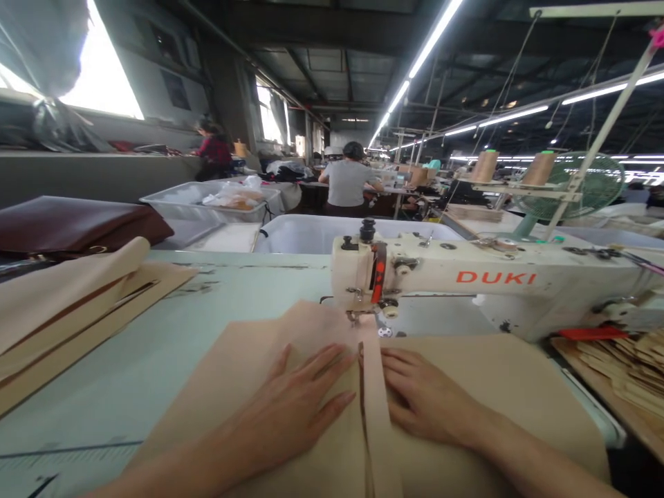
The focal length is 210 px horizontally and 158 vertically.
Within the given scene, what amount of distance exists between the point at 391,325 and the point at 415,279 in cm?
18.4

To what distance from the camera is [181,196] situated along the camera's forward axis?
181.2cm

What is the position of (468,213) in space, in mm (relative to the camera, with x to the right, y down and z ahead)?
(872, -311, 1219)

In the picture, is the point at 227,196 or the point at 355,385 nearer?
the point at 355,385

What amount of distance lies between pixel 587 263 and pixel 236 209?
1.512 m

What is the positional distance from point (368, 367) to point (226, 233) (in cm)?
79.5

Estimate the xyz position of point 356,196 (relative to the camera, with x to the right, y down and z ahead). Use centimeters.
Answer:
(20.8, -58.7, 177.4)

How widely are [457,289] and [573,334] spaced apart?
0.226m

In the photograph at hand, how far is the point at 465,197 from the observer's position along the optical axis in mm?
1359

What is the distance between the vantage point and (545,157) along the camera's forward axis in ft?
1.371

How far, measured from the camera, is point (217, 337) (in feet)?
1.208

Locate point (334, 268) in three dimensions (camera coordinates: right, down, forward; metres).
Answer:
(0.004, 0.030, 0.252)

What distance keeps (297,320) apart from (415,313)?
0.712ft

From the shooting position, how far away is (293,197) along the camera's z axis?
1896 mm

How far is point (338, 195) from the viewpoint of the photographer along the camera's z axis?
1785 mm

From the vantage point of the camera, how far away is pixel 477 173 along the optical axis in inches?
20.48

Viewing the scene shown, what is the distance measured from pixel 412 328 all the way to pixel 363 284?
0.196 m

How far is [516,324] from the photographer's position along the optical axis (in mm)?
308

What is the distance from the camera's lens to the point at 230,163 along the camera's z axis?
3803mm
